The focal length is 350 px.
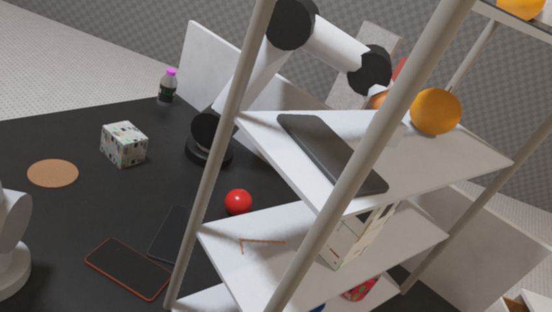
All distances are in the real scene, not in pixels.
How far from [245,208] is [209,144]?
21.7cm

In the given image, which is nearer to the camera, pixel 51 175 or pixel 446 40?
pixel 446 40

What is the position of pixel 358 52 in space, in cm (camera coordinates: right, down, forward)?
(19.5, -24.5, 83.9)

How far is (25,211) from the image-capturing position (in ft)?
1.714

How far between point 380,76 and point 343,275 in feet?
1.663

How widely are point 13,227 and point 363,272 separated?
0.523 m

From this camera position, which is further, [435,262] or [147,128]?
[147,128]

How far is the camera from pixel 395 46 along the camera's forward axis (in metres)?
2.616

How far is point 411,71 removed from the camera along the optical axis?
0.770 ft

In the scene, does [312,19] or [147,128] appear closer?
[312,19]

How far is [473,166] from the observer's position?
0.554 meters

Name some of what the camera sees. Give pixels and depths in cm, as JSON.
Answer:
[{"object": "phone", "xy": [327, 150], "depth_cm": 40.8}, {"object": "bottle", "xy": [167, 88], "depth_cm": 113.4}, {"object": "box", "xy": [123, 143], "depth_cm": 82.6}]

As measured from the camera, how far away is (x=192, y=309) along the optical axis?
632 millimetres

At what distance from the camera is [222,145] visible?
1.432ft

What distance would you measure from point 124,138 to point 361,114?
0.569 metres

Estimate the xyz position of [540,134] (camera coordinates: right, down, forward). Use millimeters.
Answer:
(458, -38, 611)

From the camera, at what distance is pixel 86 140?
0.903 metres

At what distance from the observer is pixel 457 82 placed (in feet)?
2.333
